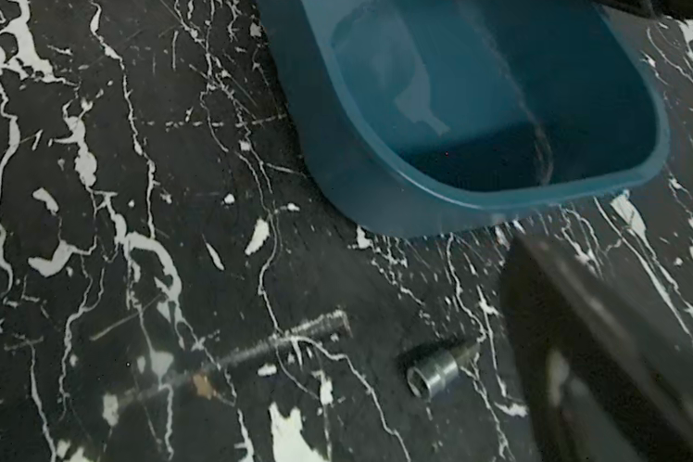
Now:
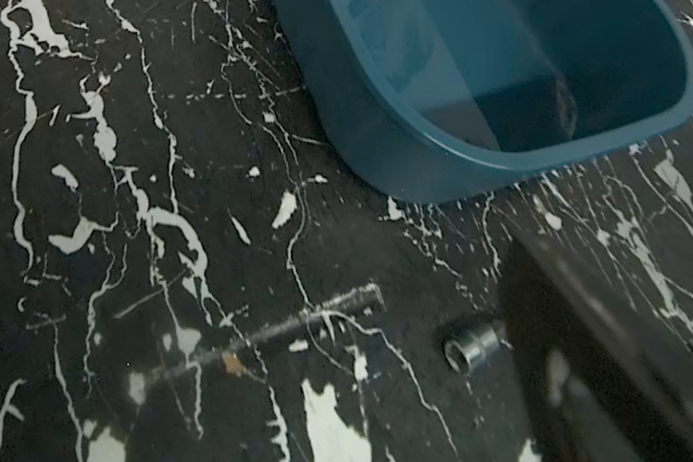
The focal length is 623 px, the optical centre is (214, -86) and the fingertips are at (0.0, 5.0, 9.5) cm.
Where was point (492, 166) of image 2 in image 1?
[461, 204]
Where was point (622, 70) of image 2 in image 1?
[597, 121]
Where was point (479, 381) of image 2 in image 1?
[438, 406]
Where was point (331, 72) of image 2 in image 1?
[313, 104]
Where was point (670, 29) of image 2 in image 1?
[633, 68]
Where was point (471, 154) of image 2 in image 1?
[440, 191]
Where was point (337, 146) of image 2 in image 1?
[315, 175]
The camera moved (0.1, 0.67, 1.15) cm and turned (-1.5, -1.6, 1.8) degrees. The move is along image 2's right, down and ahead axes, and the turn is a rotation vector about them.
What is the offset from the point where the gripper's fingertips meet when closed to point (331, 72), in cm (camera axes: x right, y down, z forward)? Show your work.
Match in image 1: (313, 104)
Lens distortion: small, but non-square pixels can throw off triangulation
Depth by eye ≈ 24.7 cm
Right of the camera ≈ 4.6 cm
Down from the camera ≈ 5.9 cm
Offset = (right, down, depth) - fingertips = (4.6, 5.9, 24.7) - (0.0, 5.0, 9.5) = (4.6, 0.9, 15.2) cm
Is that point where the fingertips would close? no
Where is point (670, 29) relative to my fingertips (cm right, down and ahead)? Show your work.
Match in image 1: (633, 68)
Lens distortion: small, but non-square pixels can throw off triangulation
Depth by eye ≈ 26.8 cm
Right of the camera ≈ 19.7 cm
Down from the camera ≈ 4.6 cm
Offset = (right, down, depth) - fingertips = (19.7, 4.6, 26.8) - (0.0, 5.0, 9.5) = (19.7, -0.4, 17.3) cm
Is that point where the fingertips would close? no
